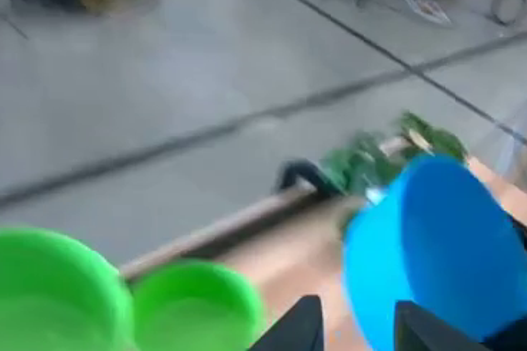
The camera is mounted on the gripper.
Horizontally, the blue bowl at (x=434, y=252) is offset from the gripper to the right.
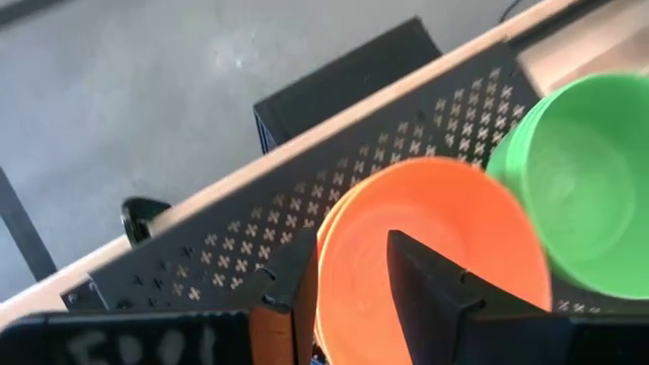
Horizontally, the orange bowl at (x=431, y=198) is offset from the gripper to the right.
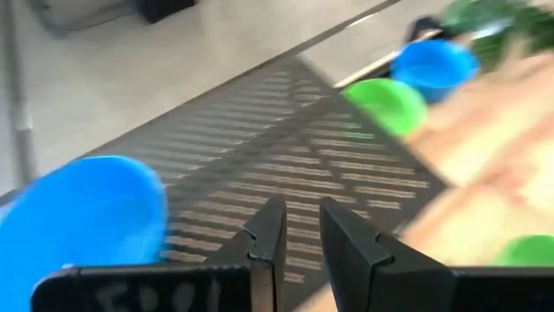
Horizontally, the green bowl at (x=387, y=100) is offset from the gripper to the right.
